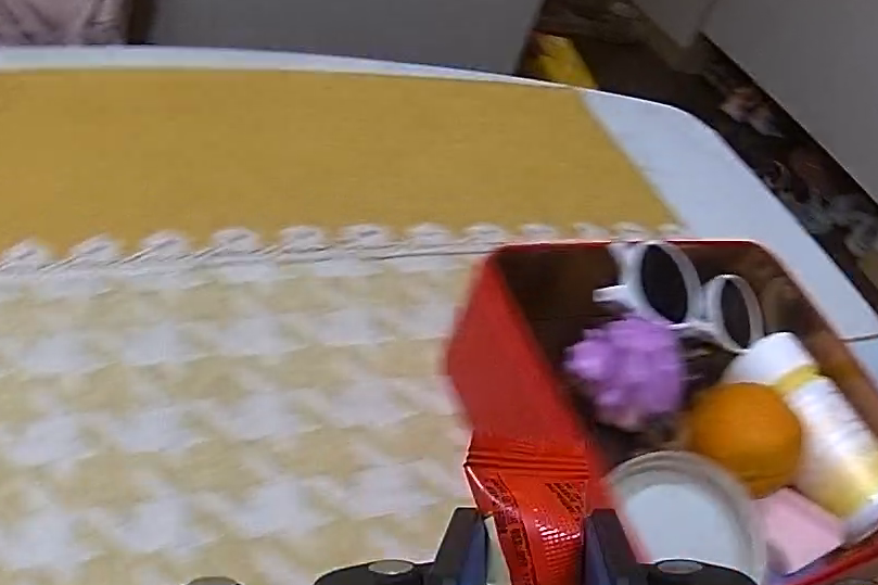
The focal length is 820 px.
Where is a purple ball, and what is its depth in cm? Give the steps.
Pixel: (628, 367)
Edges: (608, 322), (652, 427)
Size in the image = sqrt((652 - 608)^2 + (427 - 322)^2) = 114 px
Actual size ≈ 5.1 cm
Depth = focal length * actual size / size in the image = 820 * 5.1 / 114 = 36.7 cm
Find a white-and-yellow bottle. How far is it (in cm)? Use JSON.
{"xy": [835, 437], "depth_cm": 36.3}
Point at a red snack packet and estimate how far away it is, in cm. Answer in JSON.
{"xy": [531, 535], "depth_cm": 13.3}
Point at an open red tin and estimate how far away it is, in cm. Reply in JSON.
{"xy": [509, 361], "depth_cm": 32.3}
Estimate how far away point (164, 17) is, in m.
1.071
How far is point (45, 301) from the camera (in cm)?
31.5
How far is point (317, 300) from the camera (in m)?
0.378
